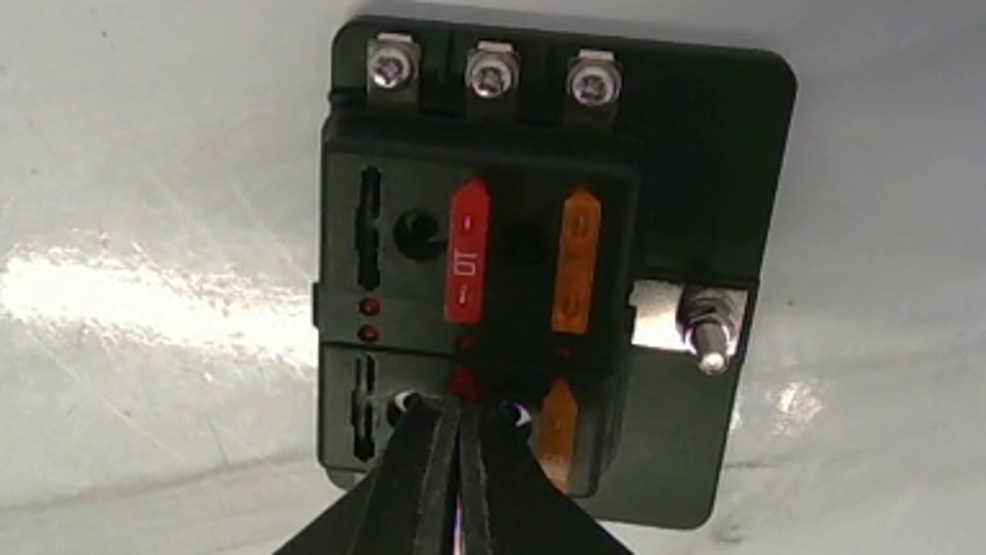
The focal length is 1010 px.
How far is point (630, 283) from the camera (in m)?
0.158
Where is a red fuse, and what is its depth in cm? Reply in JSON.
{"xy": [473, 204], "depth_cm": 14.9}
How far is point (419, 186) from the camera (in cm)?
15.1
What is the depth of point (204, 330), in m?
0.181
